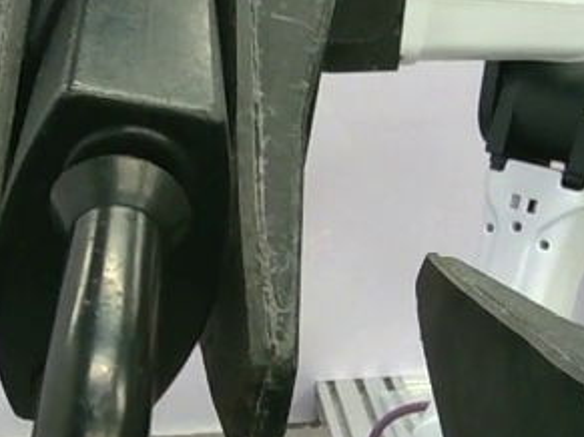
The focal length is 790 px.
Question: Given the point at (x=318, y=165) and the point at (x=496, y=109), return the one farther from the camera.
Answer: the point at (x=318, y=165)

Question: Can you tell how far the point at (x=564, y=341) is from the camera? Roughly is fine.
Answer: 0.10 meters

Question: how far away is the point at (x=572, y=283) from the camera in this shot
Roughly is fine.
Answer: 0.46 meters

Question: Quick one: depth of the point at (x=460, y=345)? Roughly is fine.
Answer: 0.13 meters

